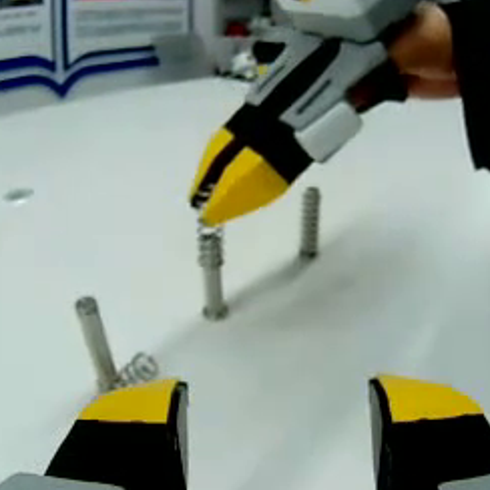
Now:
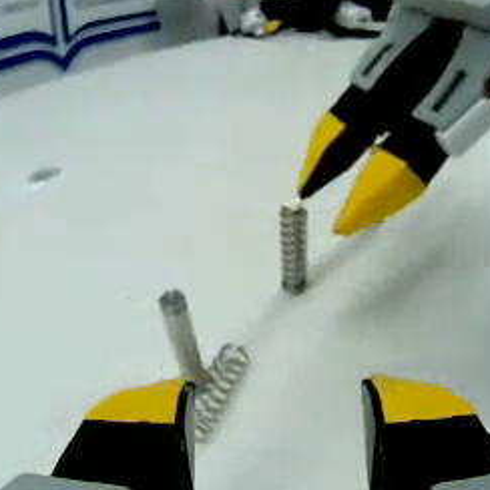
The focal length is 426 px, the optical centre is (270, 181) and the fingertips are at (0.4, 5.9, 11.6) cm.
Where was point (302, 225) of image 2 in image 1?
[216, 249]
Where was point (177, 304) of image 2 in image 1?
[88, 307]
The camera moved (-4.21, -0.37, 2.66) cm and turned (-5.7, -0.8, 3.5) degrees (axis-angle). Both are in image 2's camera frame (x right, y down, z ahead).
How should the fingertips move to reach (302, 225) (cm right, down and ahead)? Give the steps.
Same point in image 1: (216, 249)
Lens distortion: small
Without the rotation = (216, 249) rotated by (5.7, 0.8, -3.5) degrees = (226, 209)
Parallax in x = 226 - 302 = -76 px
Pixels from centre = 226 - 270 = -44 px
Depth = (focal length × move right - pixels from centre × move ahead) / parallax = (426 × (-4.21) - (-44) × 2.66) / (-76) = (-1793.46 - (-117.04)) / (-76) = -1676.42 / (-76) = 22.1 cm
Right of the camera = (x - centre x) × depth / focal length = (302 - 270) × 22.1 / 426 = 1.7 cm
Down from the camera = (y - centre y) × depth / focal length = (225 - 181) × 22.1 / 426 = 2.3 cm
Offset = (right, down, depth) - fingertips = (1.7, 2.3, 22.1) - (0.4, 5.9, 11.6) = (1.3, -3.6, 10.5) cm
Between the fingers? no
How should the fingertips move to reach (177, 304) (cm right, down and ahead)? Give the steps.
Same point in image 1: (88, 307)
Lens distortion: too large to triangulate
Estimated depth ≈ 16.2 cm
Right of the camera ≈ -3.7 cm
Down from the camera ≈ 4.9 cm
Offset = (right, down, depth) - fingertips = (-3.7, 4.9, 16.2) - (0.4, 5.9, 11.6) = (-4.1, -1.0, 4.6) cm
Between the fingers? no
